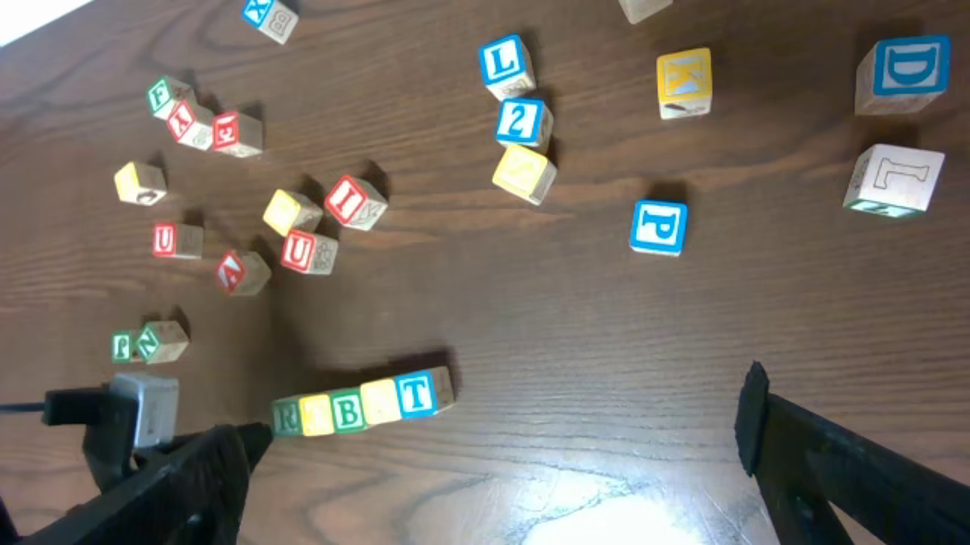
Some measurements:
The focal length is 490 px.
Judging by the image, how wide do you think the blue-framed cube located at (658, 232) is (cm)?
3.0 cm
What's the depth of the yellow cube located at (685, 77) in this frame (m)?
0.294 m
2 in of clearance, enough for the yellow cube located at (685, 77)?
yes
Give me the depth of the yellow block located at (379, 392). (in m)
0.361 m
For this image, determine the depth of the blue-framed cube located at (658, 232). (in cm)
29.5 cm
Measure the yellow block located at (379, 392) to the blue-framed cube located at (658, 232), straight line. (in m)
0.223 m
